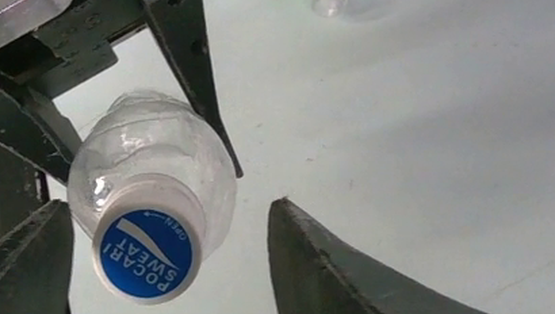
Where along the depth axis is pixel x=48, y=169, counting from the camera (cm)? Roughly is fine. Return JSON. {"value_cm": 23}
Which object, the blue cap at x=145, y=253 or pixel x=263, y=77, has more distance to the camera? Return JSON. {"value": "pixel x=263, y=77"}
Along the viewing direction, how far away is pixel x=41, y=87 (cm)? Roughly is fine. Return JSON. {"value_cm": 24}
what depth is pixel x=352, y=209 at
I need it in cm. Roughly is fine. Return JSON. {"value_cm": 48}
What's the distance to pixel x=299, y=2 from the camera position (cm)? Roughly is fine. Return JSON. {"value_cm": 56}
If I drew a straight line from the blue cap at x=145, y=253 to pixel x=0, y=264, how long would it be (cm)? Roughly is fine. Return JSON. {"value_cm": 6}
In terms of distance from the camera, does pixel x=0, y=264 exceed pixel x=265, y=141? Return JSON. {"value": false}
